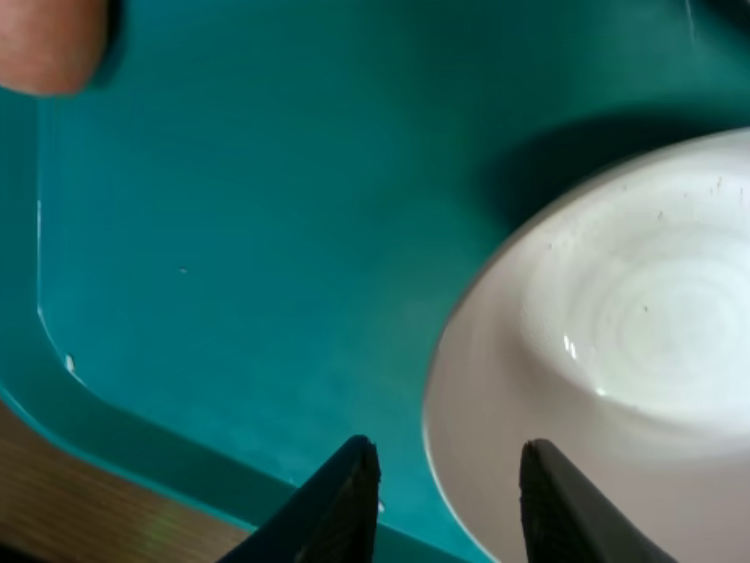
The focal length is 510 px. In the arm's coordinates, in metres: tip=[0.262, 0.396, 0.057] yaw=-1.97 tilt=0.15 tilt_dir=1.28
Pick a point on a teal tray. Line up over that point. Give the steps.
Teal tray: pixel (235, 218)
Spot straight below the gripper: (477, 317)
Gap right in the picture: about -0.070 m
Gap up in the picture: about 0.026 m
Picture right, in the arm's axes = (cos(yaw), sin(yaw)) = (cos(-1.97), sin(-1.97)) = (-0.389, -0.921)
Picture up, in the arm's axes = (-sin(yaw), cos(yaw)) = (0.921, -0.389)
Move = gap right * picture right + gap up * picture up = -0.070 * (-0.389, -0.921) + 0.026 * (0.921, -0.389) = (0.051, 0.054) m
Goal = tip + move = (0.262, 0.396) + (0.051, 0.054) = (0.313, 0.450) m
Length of the move = sqrt(0.051^2 + 0.054^2) = 0.074 m
Lined up already (within 0.02 m)? 0.074 >= 0.02, so no
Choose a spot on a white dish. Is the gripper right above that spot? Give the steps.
White dish: pixel (699, 327)
Spot straight below the gripper: (477, 317)
Gap right in the picture: about 0.057 m
Gap up in the picture: about 0.008 m
Picture right, in the arm's axes = (cos(yaw), sin(yaw)) = (cos(-1.97), sin(-1.97)) = (-0.389, -0.921)
Picture up, in the arm's axes = (-sin(yaw), cos(yaw)) = (0.921, -0.389)
Move = gap right * picture right + gap up * picture up = 0.057 * (-0.389, -0.921) + 0.008 * (0.921, -0.389) = (-0.015, -0.056) m
Goal = tip + move = (0.262, 0.396) + (-0.015, -0.056) = (0.247, 0.340) m
Length of the move = sqrt((-0.015)^2 + (-0.056)^2) = 0.058 m
Lined up (within 0.02 m)? 0.058 >= 0.02, so no
